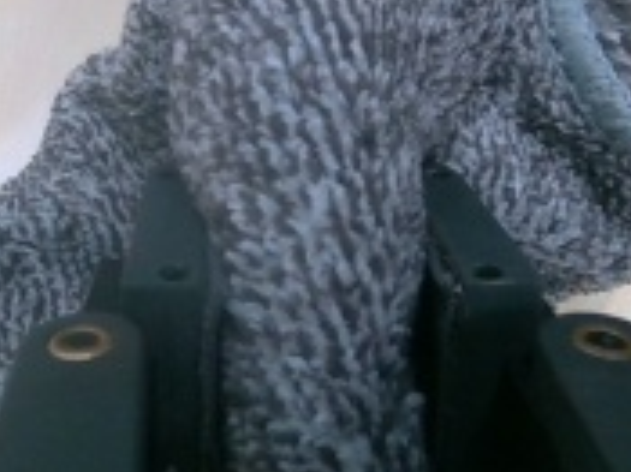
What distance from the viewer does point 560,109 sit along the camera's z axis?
10.3 centimetres

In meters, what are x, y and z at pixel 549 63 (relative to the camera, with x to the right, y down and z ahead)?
(0.029, -0.022, 0.100)

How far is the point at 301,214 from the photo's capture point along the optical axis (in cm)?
7.8

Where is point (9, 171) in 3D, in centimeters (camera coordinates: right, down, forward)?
(-5.7, -1.2, 13.9)

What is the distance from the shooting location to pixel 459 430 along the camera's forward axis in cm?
7.9

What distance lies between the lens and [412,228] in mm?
82

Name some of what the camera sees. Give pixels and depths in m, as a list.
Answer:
- cloth (394, 77): 0.083 m

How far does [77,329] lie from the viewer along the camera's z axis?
0.071m

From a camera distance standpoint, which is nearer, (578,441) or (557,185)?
(578,441)

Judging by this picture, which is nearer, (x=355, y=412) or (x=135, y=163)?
(x=355, y=412)

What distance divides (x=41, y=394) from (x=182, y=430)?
1.7 centimetres

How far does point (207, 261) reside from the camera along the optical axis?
0.078m

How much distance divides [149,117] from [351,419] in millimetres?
50

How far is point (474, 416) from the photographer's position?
7.9cm

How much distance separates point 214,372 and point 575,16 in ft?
0.203

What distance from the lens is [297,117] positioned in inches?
3.08
